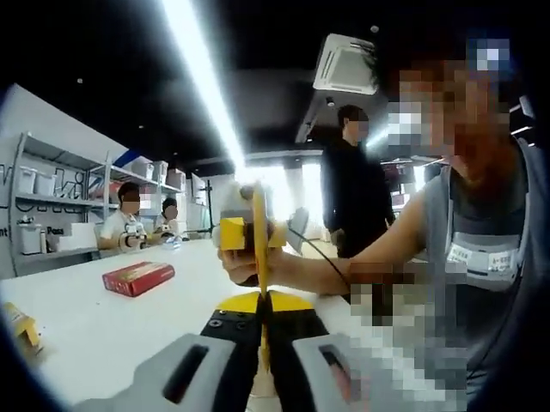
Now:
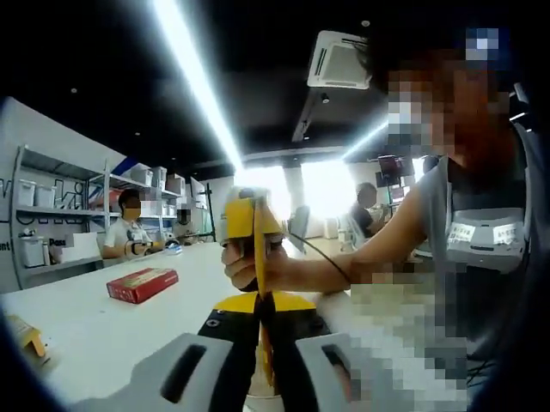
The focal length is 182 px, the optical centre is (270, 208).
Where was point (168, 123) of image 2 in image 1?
[172, 118]
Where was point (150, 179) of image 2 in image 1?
[151, 173]
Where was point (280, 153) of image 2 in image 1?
[283, 153]
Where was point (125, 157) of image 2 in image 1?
[127, 149]
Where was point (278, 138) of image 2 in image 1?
[281, 139]
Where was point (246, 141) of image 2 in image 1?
[248, 140]
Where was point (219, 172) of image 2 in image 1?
[220, 169]
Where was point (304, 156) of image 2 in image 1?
[306, 158]
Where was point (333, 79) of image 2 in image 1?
[338, 83]
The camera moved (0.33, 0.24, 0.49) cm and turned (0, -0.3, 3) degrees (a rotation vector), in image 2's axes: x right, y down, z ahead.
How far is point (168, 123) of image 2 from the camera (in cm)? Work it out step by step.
In image 1: (172, 118)
Lens distortion: too large to triangulate
Depth ≈ 252.6 cm
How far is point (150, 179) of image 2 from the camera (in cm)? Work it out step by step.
In image 1: (151, 173)
Lens distortion: too large to triangulate
Depth ≈ 289.4 cm
